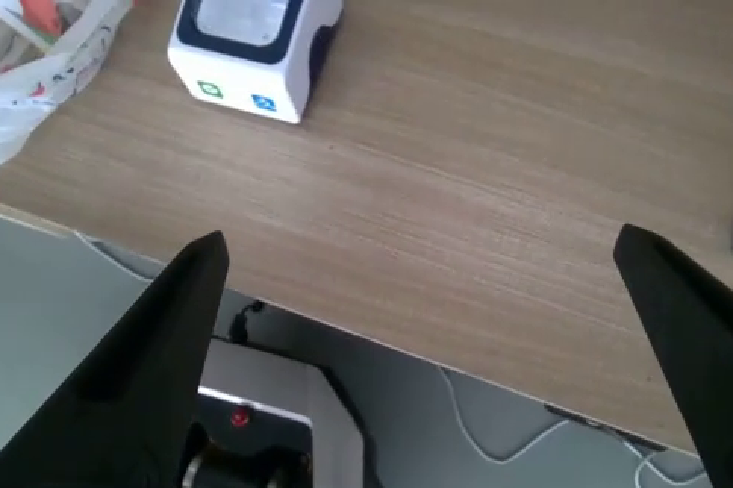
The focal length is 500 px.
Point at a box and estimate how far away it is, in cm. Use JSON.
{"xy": [247, 46], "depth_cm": 34.5}
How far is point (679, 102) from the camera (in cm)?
37.3
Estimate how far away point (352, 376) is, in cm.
108.0
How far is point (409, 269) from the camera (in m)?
0.366
